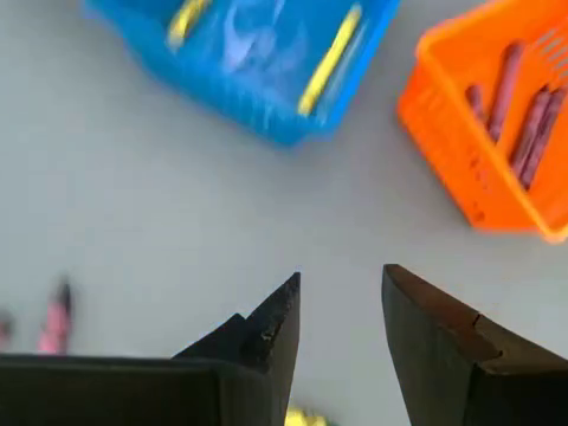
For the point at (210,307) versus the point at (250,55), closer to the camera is the point at (210,307).
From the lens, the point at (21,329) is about 17 centimeters away.
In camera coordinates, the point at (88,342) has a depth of 17 centimeters.
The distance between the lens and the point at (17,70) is 19 centimeters.
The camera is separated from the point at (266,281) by 19 centimeters.
